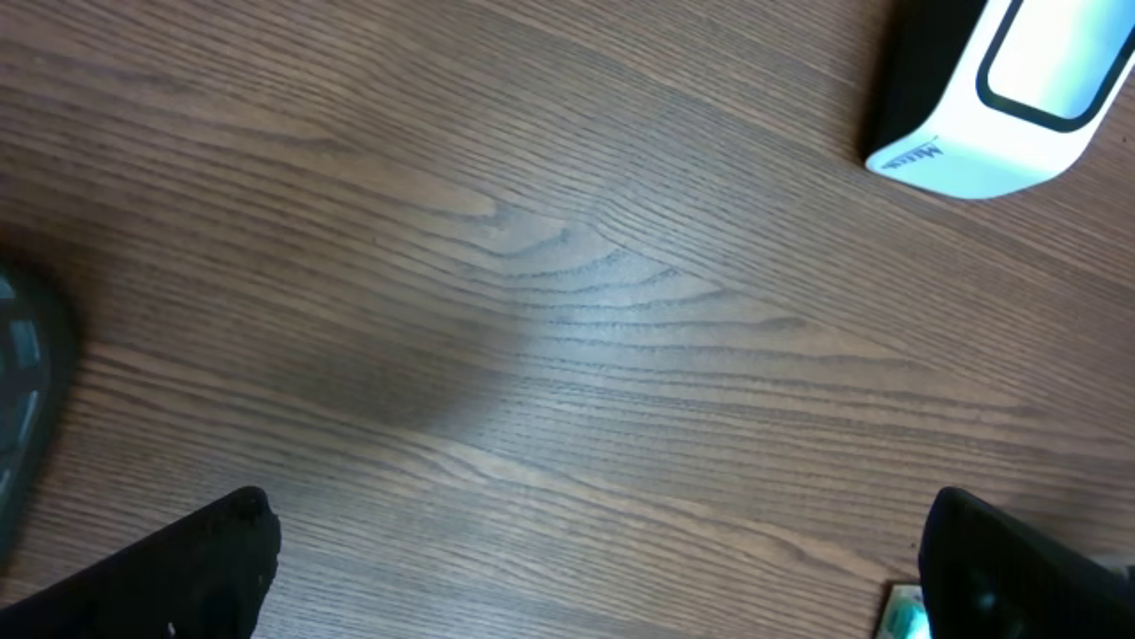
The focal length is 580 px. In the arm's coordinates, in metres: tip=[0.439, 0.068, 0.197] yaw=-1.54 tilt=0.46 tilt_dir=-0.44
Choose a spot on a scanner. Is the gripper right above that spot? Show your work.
Scanner: at (1011, 89)
Where the gripper would land: (481, 366)
Gap right in the image ~ 0.242 m
Gap up in the image ~ 0.137 m
Image right, in the arm's axes = (cos(yaw), sin(yaw)) = (cos(-1.54), sin(-1.54)) = (0.031, -1.000)
Image up, in the arm's axes = (-sin(yaw), cos(yaw)) = (1.000, 0.031)
Move = gap right * image right + gap up * image up = 0.242 * (0.031, -1.000) + 0.137 * (1.000, 0.031) = (0.145, -0.238) m
Target = tip + move = (0.439, 0.068) + (0.145, -0.238) = (0.584, -0.170) m
Distance to move = sqrt(0.145**2 + (-0.238)**2) = 0.279 m
Lined up (within 0.02 m)? 0.279 >= 0.02, so no
